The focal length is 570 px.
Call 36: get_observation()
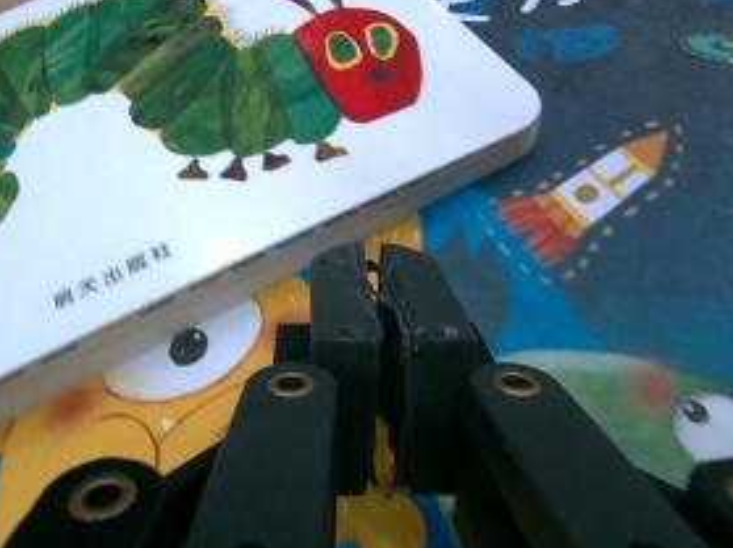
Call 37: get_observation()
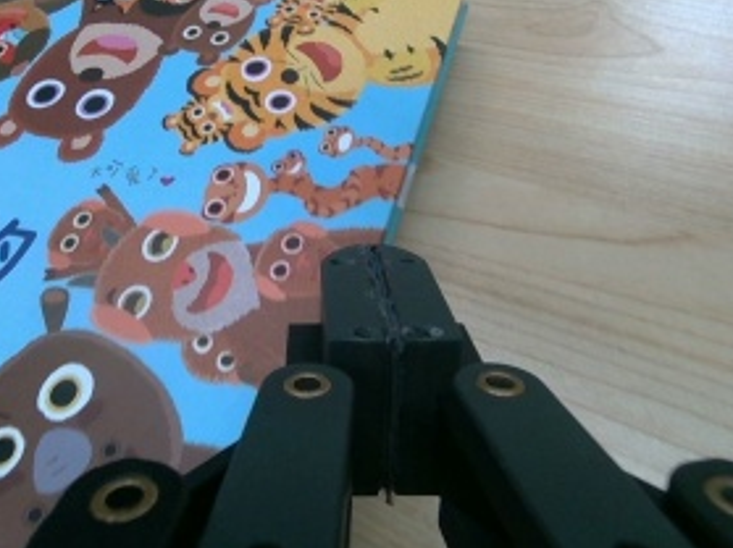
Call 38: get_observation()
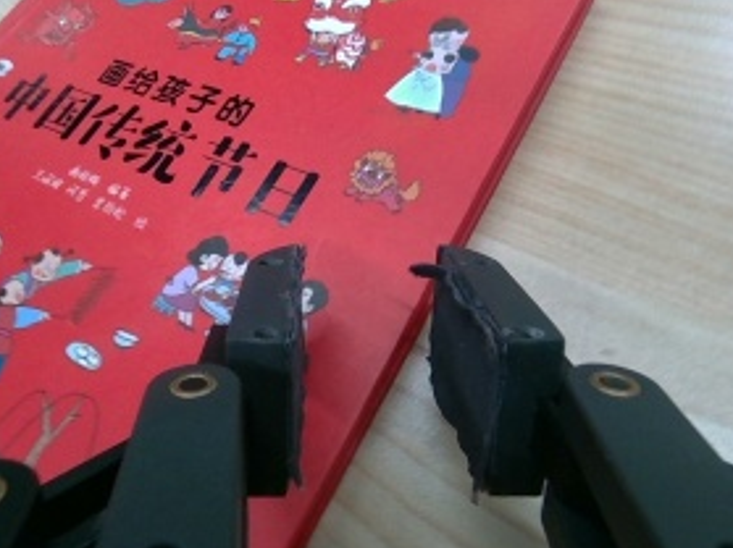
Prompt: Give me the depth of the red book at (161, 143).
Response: About 5.5 inches.

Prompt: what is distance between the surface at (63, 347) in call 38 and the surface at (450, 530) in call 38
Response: About 3.2 inches, straight-line.

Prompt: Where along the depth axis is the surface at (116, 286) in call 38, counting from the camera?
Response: Estimated at 4.5 inches.

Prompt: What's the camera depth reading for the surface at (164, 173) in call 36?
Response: The depth is 4.9 inches.

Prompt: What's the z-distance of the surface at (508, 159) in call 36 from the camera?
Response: Around 5.0 inches.

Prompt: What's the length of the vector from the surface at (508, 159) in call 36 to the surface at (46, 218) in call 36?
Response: About 4.0 inches, straight-line.

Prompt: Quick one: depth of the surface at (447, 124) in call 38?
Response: Looks like 4.8 inches.

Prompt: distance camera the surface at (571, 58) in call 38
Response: The surface at (571, 58) in call 38 sits about 5.7 inches away.

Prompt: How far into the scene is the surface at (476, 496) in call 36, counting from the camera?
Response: The surface at (476, 496) in call 36 sits about 2.8 inches away.

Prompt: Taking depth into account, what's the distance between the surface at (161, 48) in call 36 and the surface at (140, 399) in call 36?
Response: About 3.6 inches, straight-line.

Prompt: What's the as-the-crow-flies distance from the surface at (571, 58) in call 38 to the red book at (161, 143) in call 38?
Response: 4.1 inches

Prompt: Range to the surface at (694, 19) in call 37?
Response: I'd say 6.7 inches.

